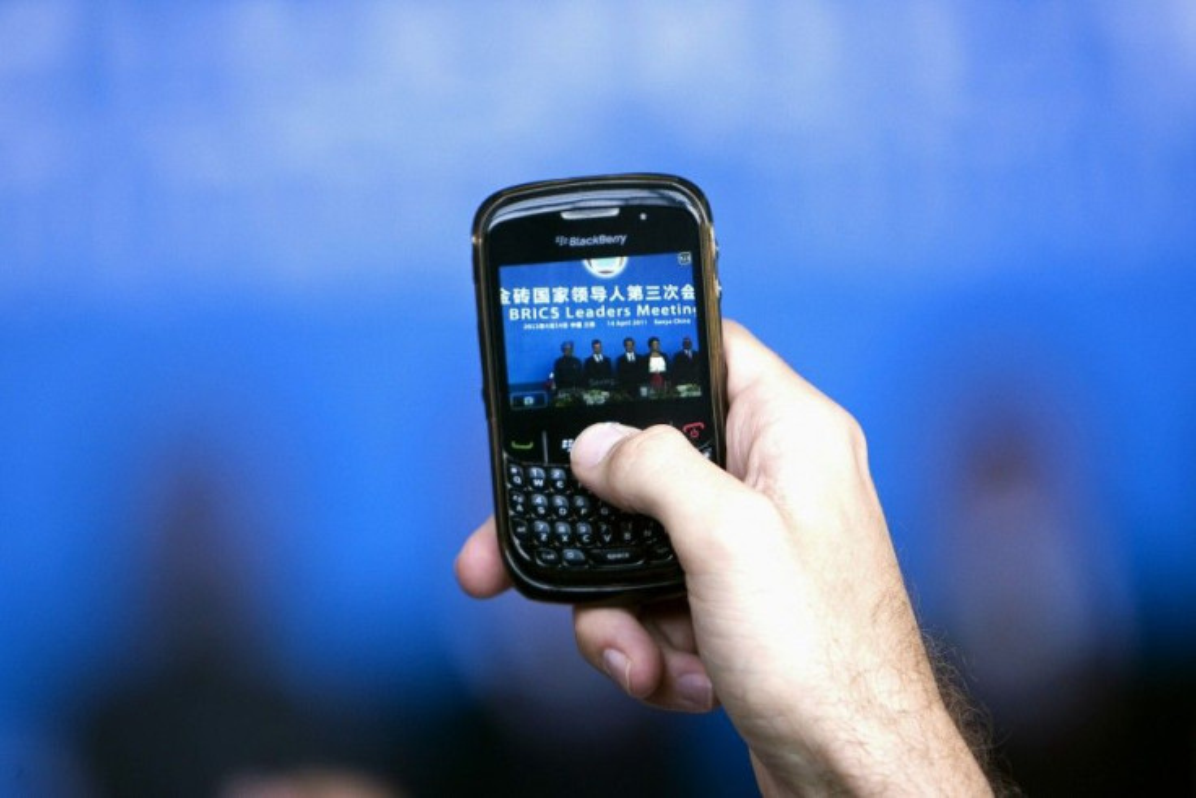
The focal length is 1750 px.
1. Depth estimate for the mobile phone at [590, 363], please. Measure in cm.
Somewhere near 45cm.
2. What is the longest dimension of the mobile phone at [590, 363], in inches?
Approximately 4in.
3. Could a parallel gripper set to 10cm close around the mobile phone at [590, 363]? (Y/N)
Y
